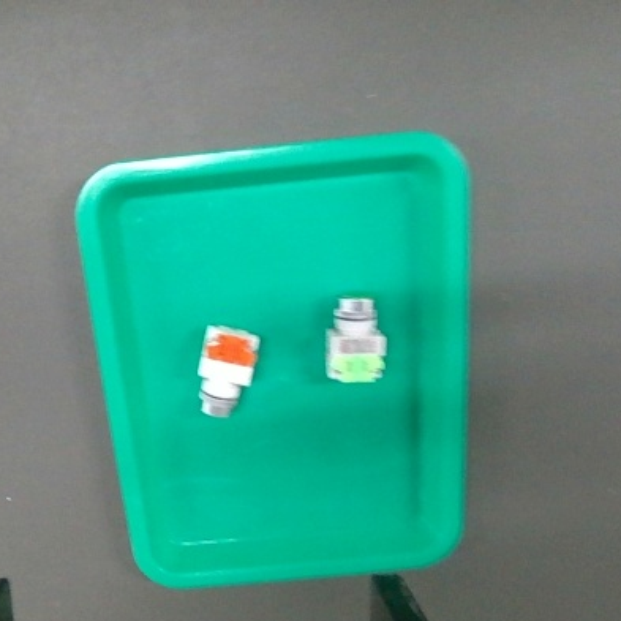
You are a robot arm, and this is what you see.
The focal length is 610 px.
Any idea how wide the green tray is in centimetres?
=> Maybe 26.6 centimeters.
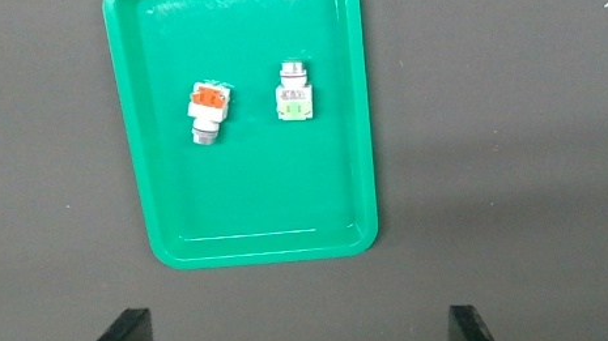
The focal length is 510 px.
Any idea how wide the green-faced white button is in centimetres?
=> Maybe 3.7 centimeters.
